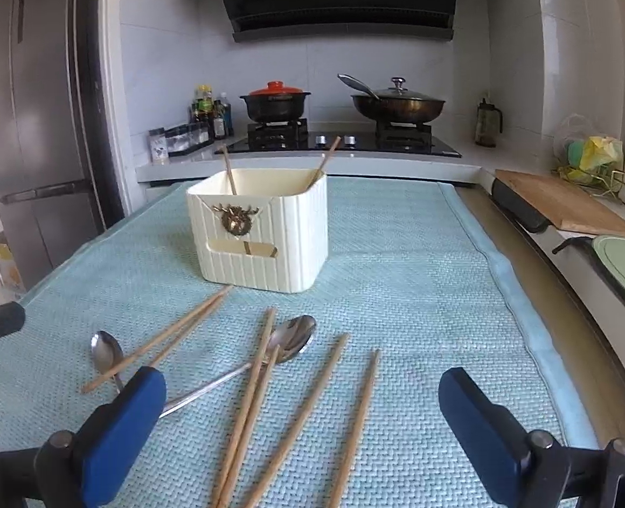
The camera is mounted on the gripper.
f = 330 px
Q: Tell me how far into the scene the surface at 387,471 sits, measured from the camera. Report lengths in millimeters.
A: 201 millimeters
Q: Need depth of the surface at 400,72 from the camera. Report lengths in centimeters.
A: 121.3 centimeters
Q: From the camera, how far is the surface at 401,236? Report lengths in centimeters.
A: 55.6 centimeters
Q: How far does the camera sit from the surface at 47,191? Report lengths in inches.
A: 38.8 inches
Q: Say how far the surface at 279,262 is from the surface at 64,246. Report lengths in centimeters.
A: 120.6 centimeters
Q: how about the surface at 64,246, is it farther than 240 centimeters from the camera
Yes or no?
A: No
